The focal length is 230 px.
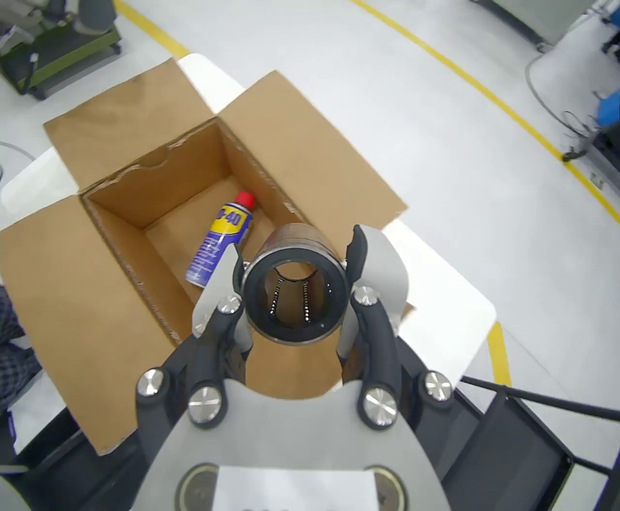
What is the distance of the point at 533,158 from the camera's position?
1522mm

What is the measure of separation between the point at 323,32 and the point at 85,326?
2259mm

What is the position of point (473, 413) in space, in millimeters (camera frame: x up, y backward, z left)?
(-764, -982, -781)

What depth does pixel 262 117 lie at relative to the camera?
1.132ft

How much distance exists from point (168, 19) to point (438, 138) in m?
2.04

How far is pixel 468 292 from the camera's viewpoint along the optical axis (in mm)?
497

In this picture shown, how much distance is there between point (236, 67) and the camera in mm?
1424

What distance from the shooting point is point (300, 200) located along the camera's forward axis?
1.073 feet

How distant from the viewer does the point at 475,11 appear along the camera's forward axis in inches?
80.07

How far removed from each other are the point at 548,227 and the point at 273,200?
190.9cm

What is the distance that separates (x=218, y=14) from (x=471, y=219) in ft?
7.36

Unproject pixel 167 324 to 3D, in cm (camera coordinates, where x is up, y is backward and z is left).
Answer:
(-9.7, -28.3, 17.1)

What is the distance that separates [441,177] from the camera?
4.561 feet

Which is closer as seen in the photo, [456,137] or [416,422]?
[416,422]

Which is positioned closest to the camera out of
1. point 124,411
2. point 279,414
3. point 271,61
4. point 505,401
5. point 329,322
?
point 279,414

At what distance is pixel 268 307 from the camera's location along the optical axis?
0.11 m

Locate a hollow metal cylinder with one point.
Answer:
(295, 295)

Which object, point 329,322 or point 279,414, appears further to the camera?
point 329,322
